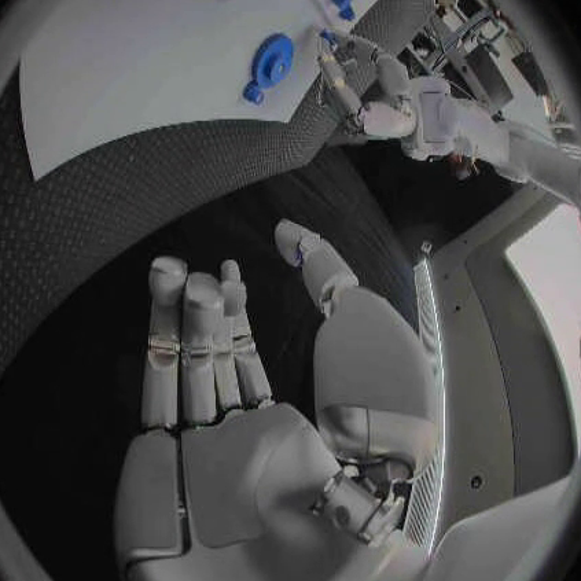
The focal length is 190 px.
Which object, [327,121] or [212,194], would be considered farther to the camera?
[327,121]

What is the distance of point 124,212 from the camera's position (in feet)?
0.494

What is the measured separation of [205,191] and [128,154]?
0.168 meters

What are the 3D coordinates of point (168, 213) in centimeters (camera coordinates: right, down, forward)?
(-18.2, -9.5, 22.9)

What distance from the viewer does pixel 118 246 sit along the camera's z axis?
173 mm

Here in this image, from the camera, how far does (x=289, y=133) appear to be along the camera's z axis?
1.184ft

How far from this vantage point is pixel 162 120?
4.68 inches

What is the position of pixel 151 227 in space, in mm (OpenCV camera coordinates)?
(-202, -77, 216)

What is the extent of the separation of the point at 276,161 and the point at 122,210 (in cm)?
37.7

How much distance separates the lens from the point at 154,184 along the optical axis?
170mm

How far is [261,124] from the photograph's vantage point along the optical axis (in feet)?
0.849

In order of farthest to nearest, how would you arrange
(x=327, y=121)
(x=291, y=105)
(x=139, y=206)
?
(x=327, y=121), (x=291, y=105), (x=139, y=206)

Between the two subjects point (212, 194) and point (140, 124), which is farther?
point (212, 194)

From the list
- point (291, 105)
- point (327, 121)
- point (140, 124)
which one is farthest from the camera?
point (327, 121)

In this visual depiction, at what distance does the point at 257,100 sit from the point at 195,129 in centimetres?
7.9

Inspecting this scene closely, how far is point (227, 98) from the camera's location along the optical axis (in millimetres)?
162

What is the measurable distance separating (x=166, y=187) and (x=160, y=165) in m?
0.037

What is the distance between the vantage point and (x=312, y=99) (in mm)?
308

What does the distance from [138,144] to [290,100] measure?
25.5cm

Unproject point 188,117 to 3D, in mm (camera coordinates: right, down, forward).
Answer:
(-103, -148, 142)

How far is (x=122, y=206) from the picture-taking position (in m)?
0.144

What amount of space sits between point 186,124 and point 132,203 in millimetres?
96
